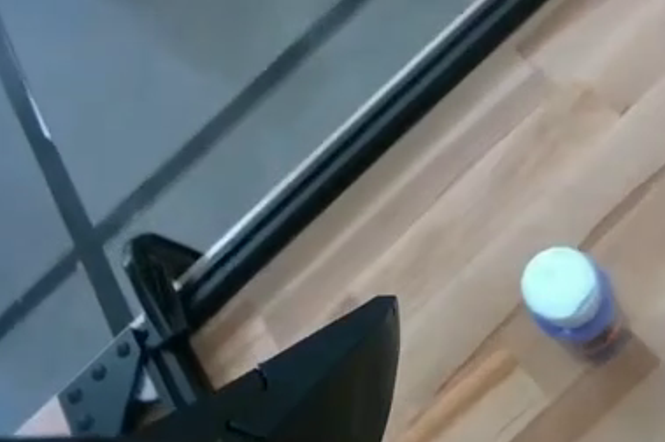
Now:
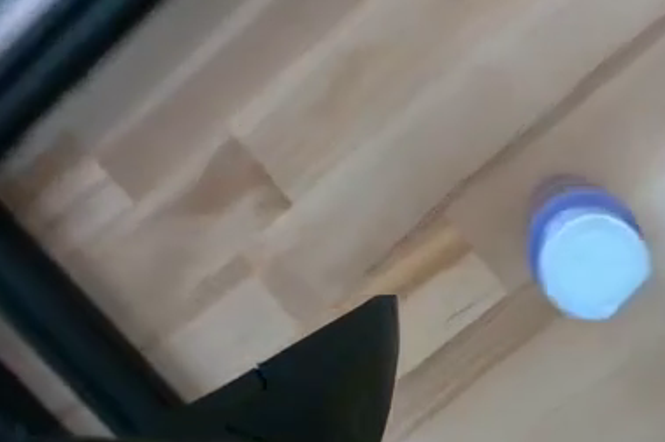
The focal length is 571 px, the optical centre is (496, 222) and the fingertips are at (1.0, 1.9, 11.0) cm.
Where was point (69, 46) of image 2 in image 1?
[254, 244]
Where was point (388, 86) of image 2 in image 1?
[457, 250]
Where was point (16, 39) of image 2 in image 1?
[225, 246]
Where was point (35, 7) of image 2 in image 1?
[240, 228]
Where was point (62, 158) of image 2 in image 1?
[240, 319]
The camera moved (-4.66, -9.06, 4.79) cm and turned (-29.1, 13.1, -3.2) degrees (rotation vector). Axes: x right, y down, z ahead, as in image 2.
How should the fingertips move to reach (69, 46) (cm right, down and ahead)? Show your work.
In image 1: (254, 244)
Lens distortion: small
Without the rotation = (254, 244) rotated by (29.1, -13.1, 3.2) degrees = (36, -114)
Parallax in y = -114 - 46 = -160 px
Pixels from centre = -114 - 222 = -336 px
Depth = (focal length * move down - pixels from centre * move ahead) / parallax = (571 * (-9.06) - (-336) * 4.79) / (-160) = (-5173.26 - (-1609.44)) / (-160) = -3563.82 / (-160) = 22.3 cm
Right of the camera: about -17.0 cm
Down from the camera: about -7.0 cm
From the fingertips = (right, down, depth) - fingertips = (-17.0, -7.0, 22.3) - (1.0, 1.9, 11.0) = (-18.0, -8.9, 11.3) cm
Between the fingers? no
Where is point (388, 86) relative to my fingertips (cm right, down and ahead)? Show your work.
In image 1: (457, 250)
Lens distortion: small
Without the rotation = (457, 250) rotated by (29.1, -13.1, 3.2) degrees = (313, -75)
Parallax in y = -75 - 86 = -161 px
Pixels from centre = -75 - 222 = -297 px
Depth = (focal length * move down - pixels from centre * move ahead) / parallax = (571 * (-9.06) - (-297) * 4.79) / (-161) = (-5173.26 - (-1422.63)) / (-161) = -3750.63 / (-161) = 23.3 cm
Right of the camera = (x - centre x) * depth / focal length = (388 - 496) * 23.3 / 571 = -4.4 cm
Down from the camera = (y - centre y) * depth / focal length = (86 - 222) * 23.3 / 571 = -5.5 cm
From the fingertips = (right, down, depth) - fingertips = (-4.4, -5.5, 23.3) - (1.0, 1.9, 11.0) = (-5.4, -7.4, 12.3) cm
Between the fingers? no
